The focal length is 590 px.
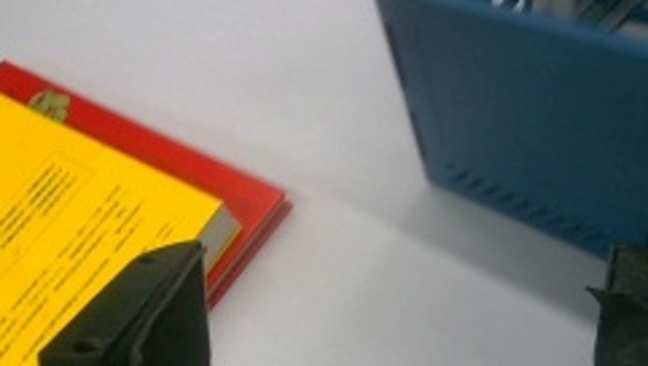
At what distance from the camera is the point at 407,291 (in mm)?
203

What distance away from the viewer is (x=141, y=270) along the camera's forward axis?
0.285 feet

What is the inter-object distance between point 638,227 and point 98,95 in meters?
0.28

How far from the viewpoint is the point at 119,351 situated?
0.07 meters

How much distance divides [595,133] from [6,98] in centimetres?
28.7

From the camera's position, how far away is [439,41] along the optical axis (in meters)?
0.16

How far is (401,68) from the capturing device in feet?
0.59

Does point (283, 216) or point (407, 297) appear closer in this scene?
point (407, 297)

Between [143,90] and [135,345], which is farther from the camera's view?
[143,90]

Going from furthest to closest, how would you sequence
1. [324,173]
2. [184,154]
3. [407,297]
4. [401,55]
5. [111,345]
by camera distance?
[184,154], [324,173], [407,297], [401,55], [111,345]

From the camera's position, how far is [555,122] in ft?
0.50

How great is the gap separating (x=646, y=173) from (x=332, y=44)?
0.607ft

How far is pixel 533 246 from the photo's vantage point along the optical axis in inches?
7.78

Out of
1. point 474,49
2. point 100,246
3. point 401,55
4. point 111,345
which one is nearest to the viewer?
point 111,345

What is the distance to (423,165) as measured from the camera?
8.65 inches

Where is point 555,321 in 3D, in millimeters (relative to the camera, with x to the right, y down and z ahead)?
(74, 44, 180)

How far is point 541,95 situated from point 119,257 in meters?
0.16

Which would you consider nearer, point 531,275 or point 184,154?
point 531,275

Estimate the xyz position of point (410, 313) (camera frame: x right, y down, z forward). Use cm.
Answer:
(3.0, 4.5, 19.8)

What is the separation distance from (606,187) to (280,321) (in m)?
0.12

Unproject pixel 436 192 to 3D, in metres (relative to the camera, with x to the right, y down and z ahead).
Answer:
(0.044, 0.004, 0.224)

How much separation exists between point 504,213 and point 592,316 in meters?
0.05

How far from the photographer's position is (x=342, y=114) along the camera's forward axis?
26.6 cm
